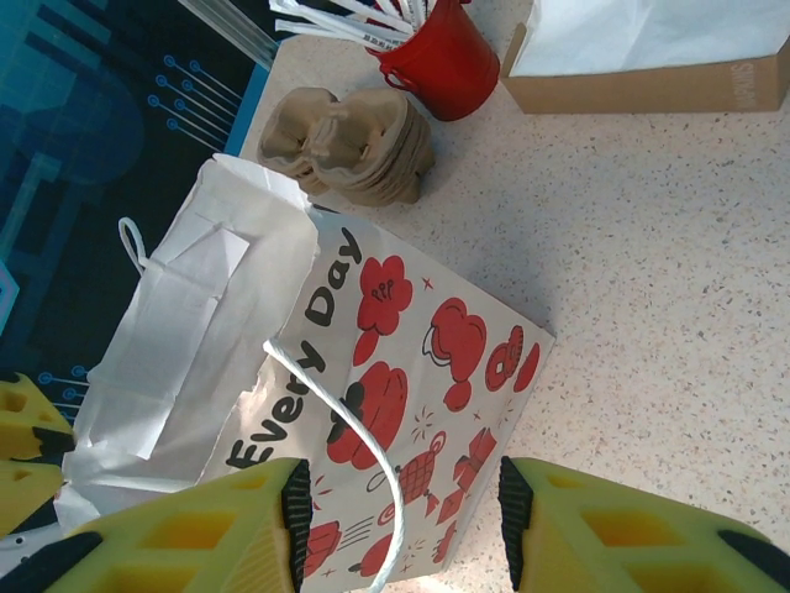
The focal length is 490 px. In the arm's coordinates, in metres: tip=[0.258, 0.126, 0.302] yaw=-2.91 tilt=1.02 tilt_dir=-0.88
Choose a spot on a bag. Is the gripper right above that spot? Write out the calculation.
Bag: pixel (426, 357)
Going straight down, the gripper lands at: (672, 498)
Gap right in the image ≈ -0.083 m
Gap up in the image ≈ 0.073 m
Image right, in the arm's axes = (cos(yaw), sin(yaw)) = (cos(-2.91), sin(-2.91)) = (-0.973, -0.230)
Image up, in the arm's axes = (-sin(yaw), cos(yaw)) = (0.230, -0.973)
Move = gap right × image right + gap up × image up = -0.083 × (-0.973, -0.230) + 0.073 × (0.230, -0.973) = (0.098, -0.052) m
Target = tip + move = (0.258, 0.126) + (0.098, -0.052) = (0.356, 0.074) m
Distance to move = √(0.098² + (-0.052)²) = 0.111 m
Lined up (within 0.02 m)? 0.111 ≥ 0.02, so no
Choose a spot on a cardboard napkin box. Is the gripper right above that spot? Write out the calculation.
Cardboard napkin box: pixel (742, 85)
Going straight down, the gripper lands at: (672, 498)
Gap right in the image ≈ 0.104 m
Gap up in the image ≈ 0.259 m
Image right, in the arm's axes = (cos(yaw), sin(yaw)) = (cos(-2.91), sin(-2.91)) = (-0.973, -0.230)
Image up, in the arm's axes = (-sin(yaw), cos(yaw)) = (0.230, -0.973)
Move = gap right × image right + gap up × image up = 0.104 × (-0.973, -0.230) + 0.259 × (0.230, -0.973) = (-0.042, -0.276) m
Target = tip + move = (0.258, 0.126) + (-0.042, -0.276) = (0.216, -0.150) m
Distance to move = √((-0.042)² + (-0.276)²) = 0.279 m
Lined up (within 0.02 m)? 0.279 ≥ 0.02, so no
